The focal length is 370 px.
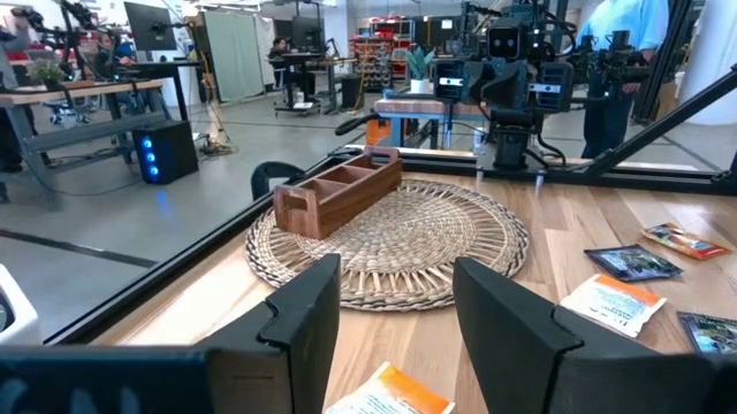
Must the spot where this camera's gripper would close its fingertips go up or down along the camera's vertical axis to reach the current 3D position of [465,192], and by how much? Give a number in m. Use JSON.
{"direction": "up", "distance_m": 0.049}

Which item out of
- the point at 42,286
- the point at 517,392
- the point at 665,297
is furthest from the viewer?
the point at 42,286

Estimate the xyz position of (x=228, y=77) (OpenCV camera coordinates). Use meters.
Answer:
(-1.817, -1.695, 4.734)

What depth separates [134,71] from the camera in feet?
11.024

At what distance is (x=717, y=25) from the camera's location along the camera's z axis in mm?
3510

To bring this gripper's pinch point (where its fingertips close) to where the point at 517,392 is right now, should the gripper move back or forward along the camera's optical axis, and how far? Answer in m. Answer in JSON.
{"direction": "back", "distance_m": 0.038}

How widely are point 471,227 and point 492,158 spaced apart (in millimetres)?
286

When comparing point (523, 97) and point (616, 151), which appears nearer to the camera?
point (523, 97)

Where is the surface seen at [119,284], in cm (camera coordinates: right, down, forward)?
(-129.5, 38.3, 189.9)

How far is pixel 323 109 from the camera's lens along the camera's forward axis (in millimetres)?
5379

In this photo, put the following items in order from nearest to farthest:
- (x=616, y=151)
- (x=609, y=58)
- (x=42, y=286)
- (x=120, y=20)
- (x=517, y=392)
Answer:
(x=517, y=392)
(x=616, y=151)
(x=609, y=58)
(x=42, y=286)
(x=120, y=20)

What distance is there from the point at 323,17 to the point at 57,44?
9.904 ft

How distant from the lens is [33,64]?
8.429ft

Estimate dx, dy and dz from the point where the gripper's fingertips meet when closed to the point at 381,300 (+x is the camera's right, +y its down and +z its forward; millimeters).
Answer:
(1, 71, 264)

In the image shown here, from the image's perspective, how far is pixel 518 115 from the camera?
65.6 centimetres

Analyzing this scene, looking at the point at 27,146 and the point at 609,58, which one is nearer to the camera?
the point at 609,58

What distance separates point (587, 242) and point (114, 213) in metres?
3.123

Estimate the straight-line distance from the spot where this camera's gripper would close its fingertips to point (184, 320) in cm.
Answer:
32.5

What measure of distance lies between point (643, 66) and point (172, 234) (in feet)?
8.845

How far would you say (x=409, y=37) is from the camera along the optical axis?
182.83 inches

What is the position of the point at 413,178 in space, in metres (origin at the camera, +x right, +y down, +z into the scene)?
(0.082, -0.060, 0.711)

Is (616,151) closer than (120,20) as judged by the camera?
Yes

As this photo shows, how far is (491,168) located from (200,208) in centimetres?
255.9

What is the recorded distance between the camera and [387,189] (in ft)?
2.100

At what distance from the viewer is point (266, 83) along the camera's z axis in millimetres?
5287

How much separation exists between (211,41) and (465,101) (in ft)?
15.887

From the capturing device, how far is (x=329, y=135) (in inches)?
178.76
